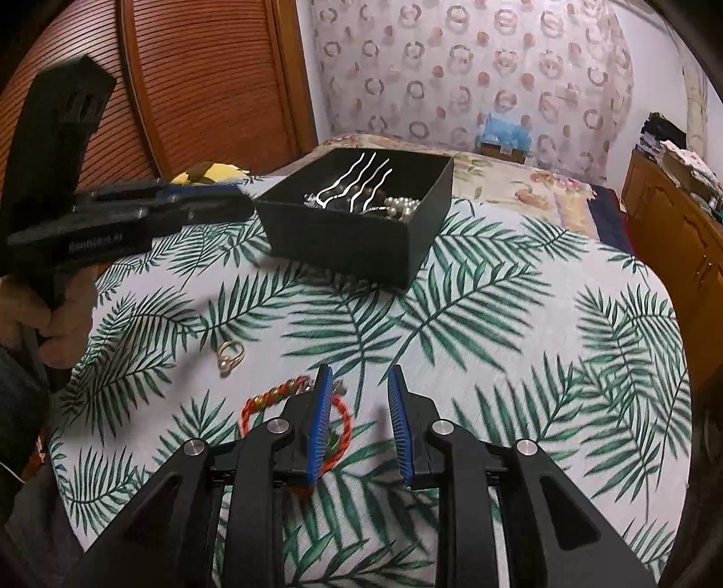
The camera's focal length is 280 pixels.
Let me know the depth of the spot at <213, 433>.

135 millimeters

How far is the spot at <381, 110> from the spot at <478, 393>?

2188 millimeters

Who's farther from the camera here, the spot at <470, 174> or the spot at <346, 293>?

The spot at <470, 174>

